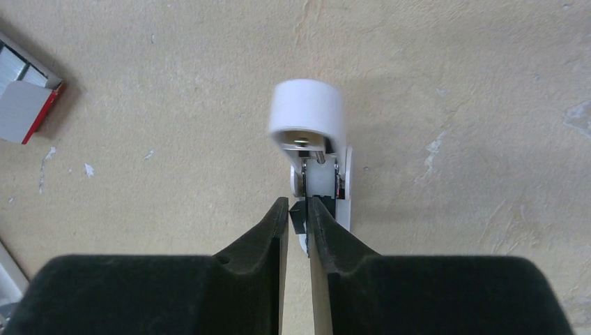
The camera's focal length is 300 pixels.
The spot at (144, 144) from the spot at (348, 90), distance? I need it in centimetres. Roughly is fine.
11 centimetres
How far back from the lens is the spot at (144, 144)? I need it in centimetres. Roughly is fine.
16 centimetres
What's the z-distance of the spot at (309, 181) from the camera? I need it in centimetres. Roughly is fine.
13 centimetres
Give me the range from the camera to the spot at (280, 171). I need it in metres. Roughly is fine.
0.16 metres
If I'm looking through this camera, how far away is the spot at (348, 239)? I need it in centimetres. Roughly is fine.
9 centimetres
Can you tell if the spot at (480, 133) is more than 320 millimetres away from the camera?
nope
